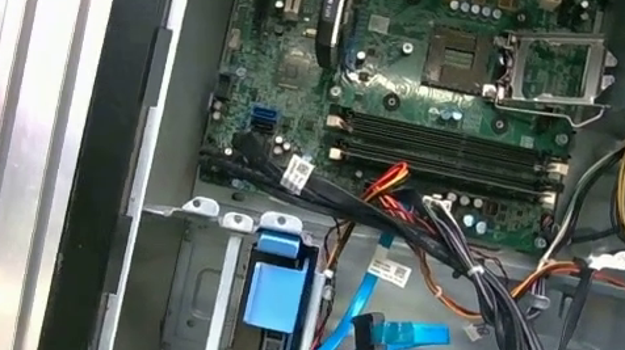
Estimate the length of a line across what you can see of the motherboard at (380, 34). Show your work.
Physical size ~ 24.5 cm
Endpoints: (237, 2), (599, 84)
Size in the image = sqrt((599 - 237)**2 + (84 - 2)**2) = 371 px
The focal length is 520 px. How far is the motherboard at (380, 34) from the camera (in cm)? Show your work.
Distance = focal length * physical size / size in the image = 520 * 24.5 / 371 = 34.3 cm
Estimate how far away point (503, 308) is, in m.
0.283
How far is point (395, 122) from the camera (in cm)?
34.8
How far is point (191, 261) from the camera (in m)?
0.370
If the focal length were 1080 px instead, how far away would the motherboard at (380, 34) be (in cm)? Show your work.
Distance = focal length * physical size / size in the image = 1080 * 24.5 / 371 = 71.3 cm
